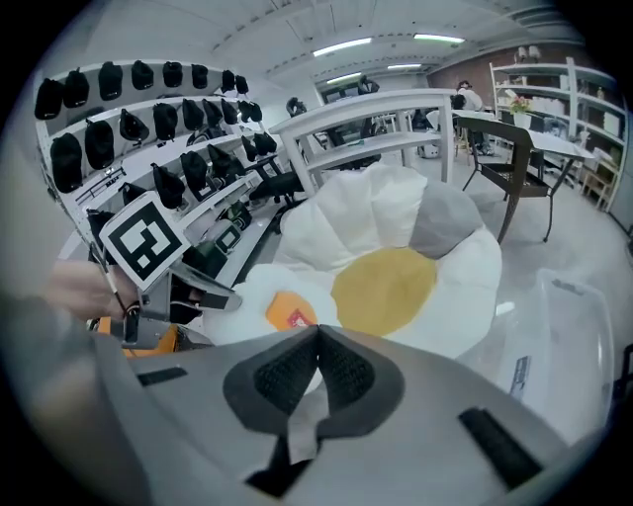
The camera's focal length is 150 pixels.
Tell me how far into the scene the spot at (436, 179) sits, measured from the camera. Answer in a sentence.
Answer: The depth is 52 inches.
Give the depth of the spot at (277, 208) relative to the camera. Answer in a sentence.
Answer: I'd say 67 inches.
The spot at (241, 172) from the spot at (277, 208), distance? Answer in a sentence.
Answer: They're about 23 inches apart.
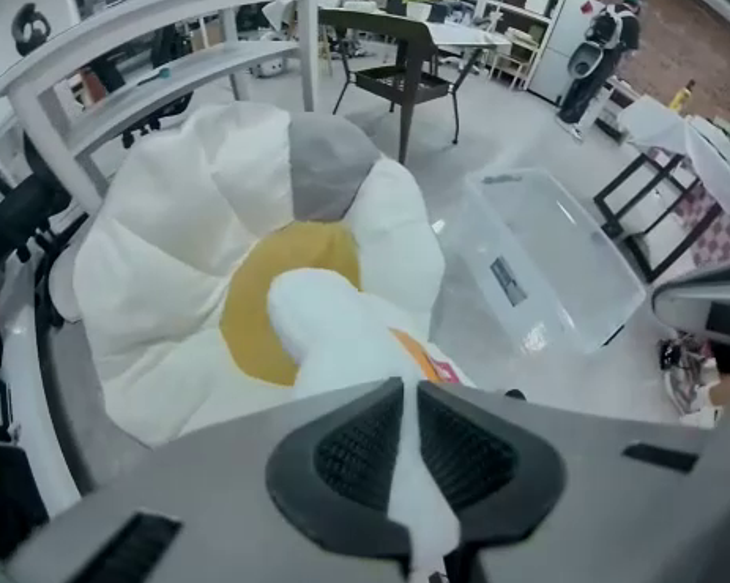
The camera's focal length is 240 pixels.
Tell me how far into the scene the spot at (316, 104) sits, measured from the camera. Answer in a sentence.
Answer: The depth is 27 inches.
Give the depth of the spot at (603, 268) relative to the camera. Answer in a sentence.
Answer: I'd say 23 inches.
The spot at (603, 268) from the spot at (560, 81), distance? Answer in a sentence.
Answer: They're about 129 inches apart.
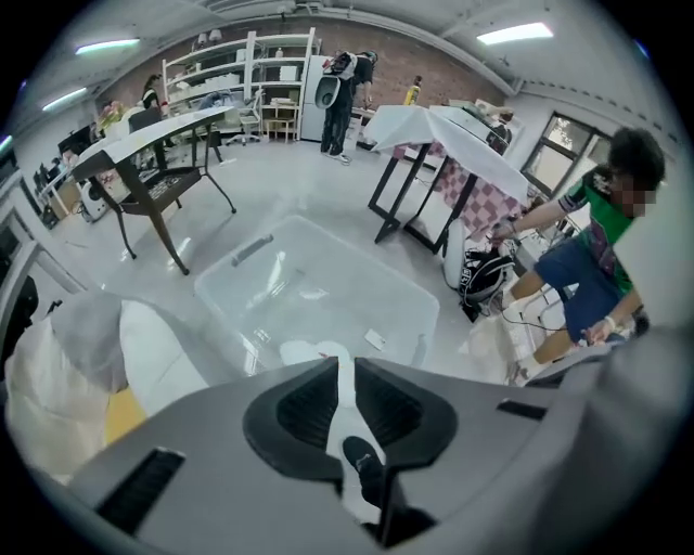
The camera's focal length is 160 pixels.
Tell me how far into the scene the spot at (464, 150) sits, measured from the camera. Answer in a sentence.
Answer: The depth is 17 inches.
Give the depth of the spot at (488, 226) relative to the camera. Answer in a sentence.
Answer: I'd say 31 inches.
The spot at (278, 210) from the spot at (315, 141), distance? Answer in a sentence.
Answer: They're about 99 inches apart.
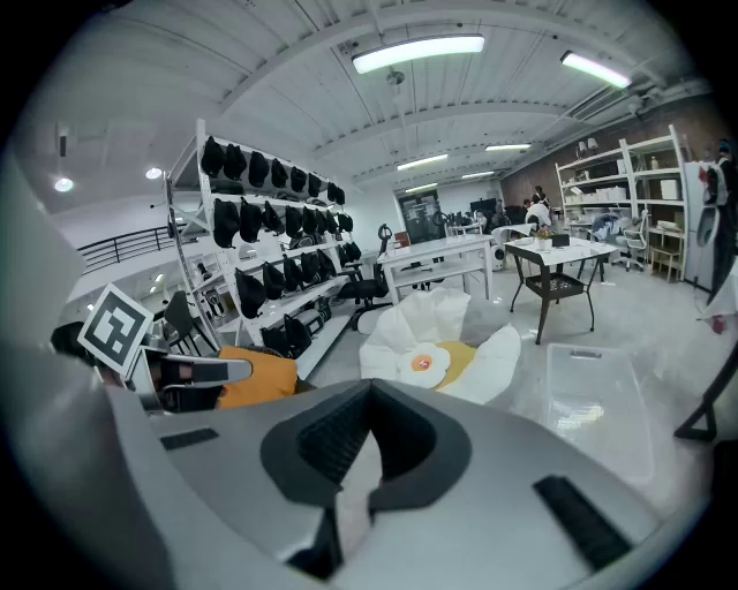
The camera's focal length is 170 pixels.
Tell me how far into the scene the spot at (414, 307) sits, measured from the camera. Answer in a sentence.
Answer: The depth is 45 inches.
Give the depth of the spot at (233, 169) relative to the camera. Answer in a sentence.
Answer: I'd say 31 inches.
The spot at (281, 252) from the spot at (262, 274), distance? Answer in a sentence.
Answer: They're about 10 inches apart.
